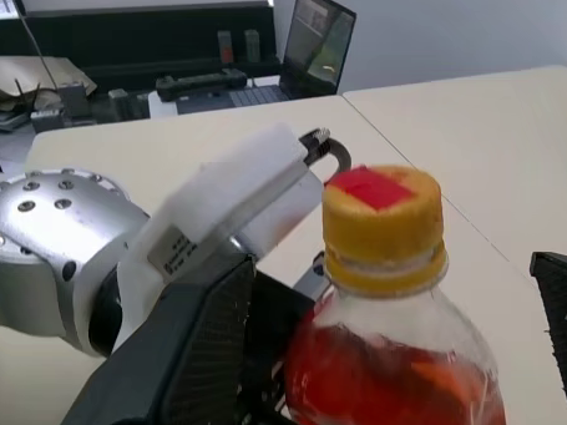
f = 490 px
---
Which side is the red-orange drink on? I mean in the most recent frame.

right

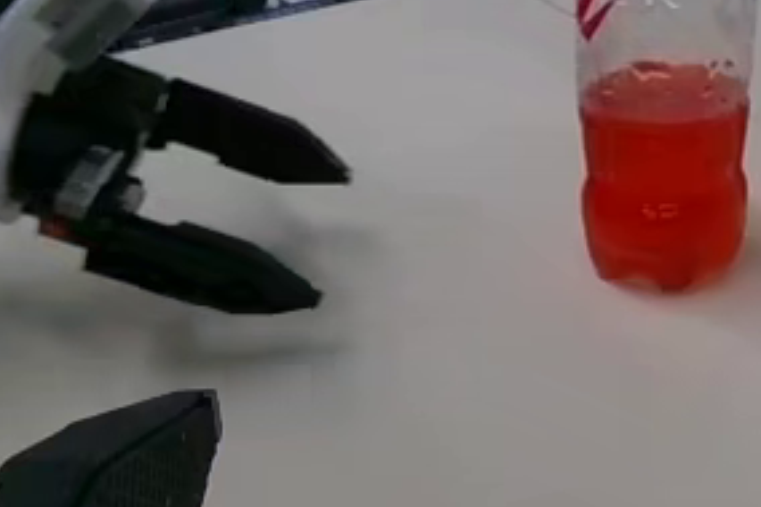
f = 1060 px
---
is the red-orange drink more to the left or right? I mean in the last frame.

right

